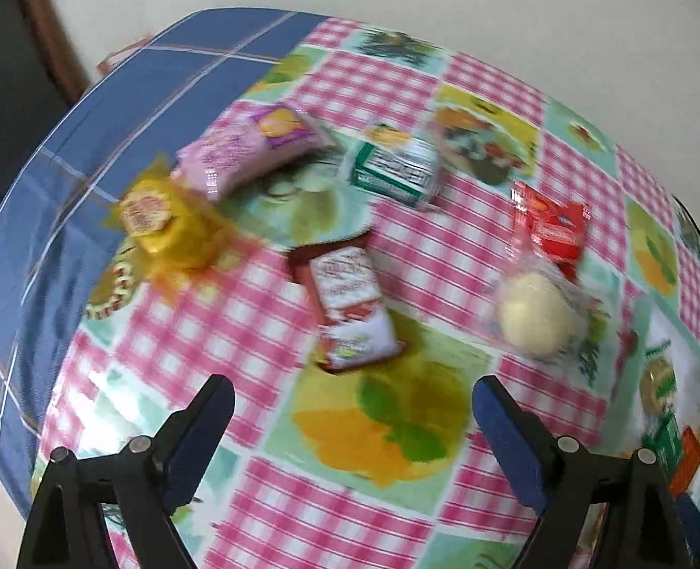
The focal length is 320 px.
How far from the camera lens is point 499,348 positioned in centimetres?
19.9

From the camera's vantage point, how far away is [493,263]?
0.722ft

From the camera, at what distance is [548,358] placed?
19.8cm

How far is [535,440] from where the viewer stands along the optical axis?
6.8 cm

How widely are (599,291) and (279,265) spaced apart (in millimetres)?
270

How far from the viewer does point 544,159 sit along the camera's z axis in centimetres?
25.7

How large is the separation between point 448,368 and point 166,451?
171 millimetres

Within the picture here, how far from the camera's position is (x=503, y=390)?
95mm

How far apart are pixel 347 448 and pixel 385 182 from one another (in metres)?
0.173

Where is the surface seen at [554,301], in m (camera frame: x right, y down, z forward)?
(0.125, 0.010, 0.165)

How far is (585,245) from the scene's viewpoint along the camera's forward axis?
0.231m

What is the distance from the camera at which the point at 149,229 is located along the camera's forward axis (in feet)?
0.551

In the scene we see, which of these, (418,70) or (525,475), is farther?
(418,70)

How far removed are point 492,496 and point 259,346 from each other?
186mm

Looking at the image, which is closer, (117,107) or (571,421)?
(571,421)

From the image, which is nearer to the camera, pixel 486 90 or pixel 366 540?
pixel 366 540

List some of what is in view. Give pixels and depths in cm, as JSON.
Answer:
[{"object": "pink pillow pack", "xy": [249, 148], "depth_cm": 20.2}, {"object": "pink-checked fruit-print tablecloth", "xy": [300, 526], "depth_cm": 15.2}, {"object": "brown-and-white flat foil snack packet", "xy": [350, 310], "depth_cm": 17.5}, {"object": "red crinkled wrapper", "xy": [551, 231], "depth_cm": 18.7}, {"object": "green-and-white small carton", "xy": [397, 172], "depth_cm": 20.9}, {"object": "yellow cellophane-wrapped cake", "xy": [162, 223], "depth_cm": 17.1}]

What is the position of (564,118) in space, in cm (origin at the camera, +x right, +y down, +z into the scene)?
(26.0, -20.4, 28.4)
